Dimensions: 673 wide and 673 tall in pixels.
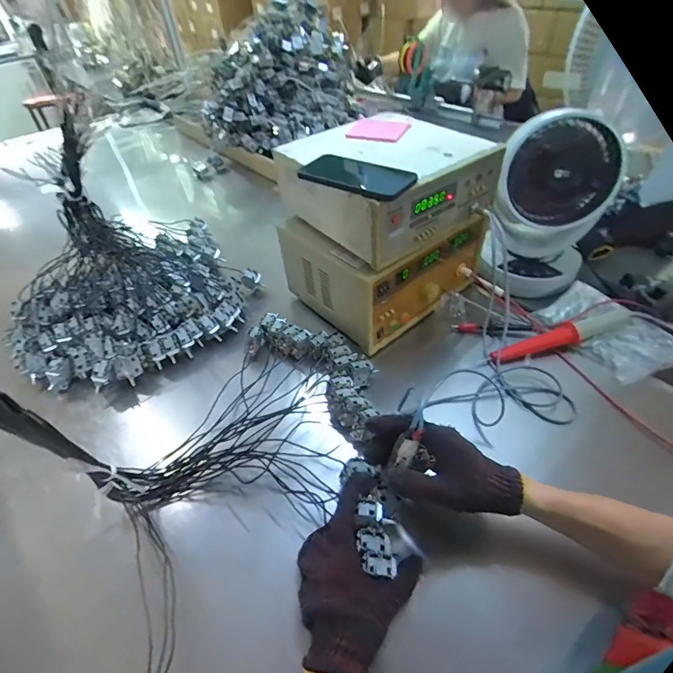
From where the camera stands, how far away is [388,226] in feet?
1.791

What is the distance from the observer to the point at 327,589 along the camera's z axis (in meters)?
0.406

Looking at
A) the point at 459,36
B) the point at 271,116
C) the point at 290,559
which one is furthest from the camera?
the point at 459,36

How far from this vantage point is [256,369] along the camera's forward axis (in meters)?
0.704

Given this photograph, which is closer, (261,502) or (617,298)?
(261,502)

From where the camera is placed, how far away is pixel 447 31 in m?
1.604

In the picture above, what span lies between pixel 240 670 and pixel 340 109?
1545 mm

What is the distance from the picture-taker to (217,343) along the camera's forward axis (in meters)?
0.771

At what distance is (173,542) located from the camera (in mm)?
513

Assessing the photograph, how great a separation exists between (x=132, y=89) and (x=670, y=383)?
7.930 ft

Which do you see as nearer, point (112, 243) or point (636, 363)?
point (636, 363)

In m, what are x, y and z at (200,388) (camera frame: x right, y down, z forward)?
(-0.247, 0.095, 0.711)

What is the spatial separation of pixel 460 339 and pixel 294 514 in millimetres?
431

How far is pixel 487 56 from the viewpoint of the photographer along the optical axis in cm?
156.2

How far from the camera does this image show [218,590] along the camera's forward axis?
0.490 metres

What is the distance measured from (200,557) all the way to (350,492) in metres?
0.220

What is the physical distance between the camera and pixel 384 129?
68.8 cm

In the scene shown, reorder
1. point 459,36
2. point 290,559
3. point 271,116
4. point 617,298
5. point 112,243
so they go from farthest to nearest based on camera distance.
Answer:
point 459,36, point 271,116, point 112,243, point 617,298, point 290,559

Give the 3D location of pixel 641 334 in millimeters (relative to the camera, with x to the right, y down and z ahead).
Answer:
(521, -3, 671)

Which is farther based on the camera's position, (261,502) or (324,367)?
(324,367)

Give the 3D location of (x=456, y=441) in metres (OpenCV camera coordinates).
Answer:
(0.136, 0.119, 0.445)

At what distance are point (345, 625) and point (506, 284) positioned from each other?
2.067 ft

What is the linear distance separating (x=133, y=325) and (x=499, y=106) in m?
1.517
